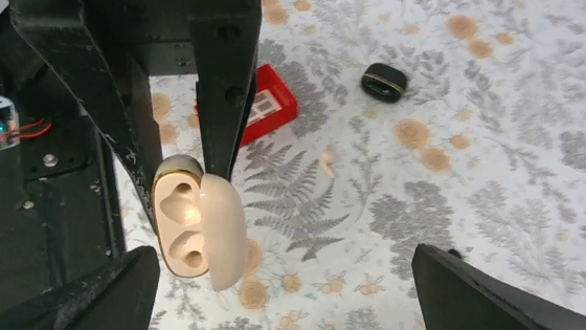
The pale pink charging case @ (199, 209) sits 54 millimeters from the gripper's fingertips.
